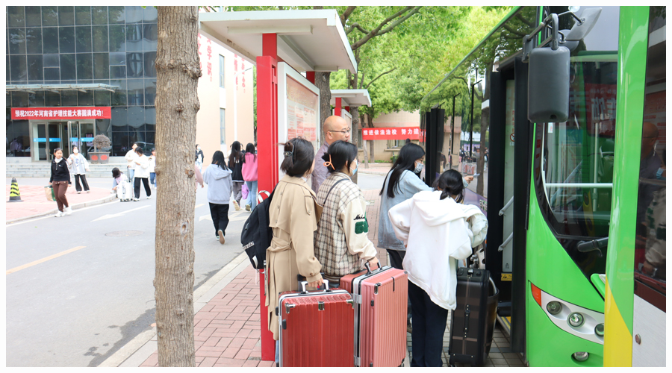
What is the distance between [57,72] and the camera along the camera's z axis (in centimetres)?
3091

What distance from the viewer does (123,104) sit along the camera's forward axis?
3064 centimetres

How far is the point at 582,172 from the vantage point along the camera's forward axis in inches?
127

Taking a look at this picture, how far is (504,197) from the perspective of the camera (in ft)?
14.8

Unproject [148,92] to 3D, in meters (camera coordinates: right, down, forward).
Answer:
(-11.95, -5.99, 30.34)

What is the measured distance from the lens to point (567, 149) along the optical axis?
10.7 feet

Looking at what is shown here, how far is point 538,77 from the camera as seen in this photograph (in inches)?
98.0

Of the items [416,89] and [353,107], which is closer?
[353,107]

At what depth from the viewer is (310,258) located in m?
3.14

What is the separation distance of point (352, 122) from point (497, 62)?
13.8 meters

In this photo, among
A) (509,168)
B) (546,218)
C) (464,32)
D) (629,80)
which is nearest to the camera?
(629,80)

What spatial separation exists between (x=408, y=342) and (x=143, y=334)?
2660mm

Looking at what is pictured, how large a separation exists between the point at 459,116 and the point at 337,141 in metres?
3.78

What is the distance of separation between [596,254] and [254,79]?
44258 millimetres

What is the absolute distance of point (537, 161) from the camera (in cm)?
336

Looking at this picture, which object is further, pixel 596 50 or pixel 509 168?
pixel 509 168

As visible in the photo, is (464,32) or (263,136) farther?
(464,32)

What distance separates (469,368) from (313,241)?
63.6 inches

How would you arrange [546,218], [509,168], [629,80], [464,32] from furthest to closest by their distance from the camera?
[464,32]
[509,168]
[546,218]
[629,80]

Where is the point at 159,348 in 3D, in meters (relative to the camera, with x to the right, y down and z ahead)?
(-1.00, 0.92, 2.70)

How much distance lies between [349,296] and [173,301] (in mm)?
1114

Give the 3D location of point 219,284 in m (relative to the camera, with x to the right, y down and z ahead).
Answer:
(-1.57, 1.33, 6.41)

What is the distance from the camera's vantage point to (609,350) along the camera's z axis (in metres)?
2.19
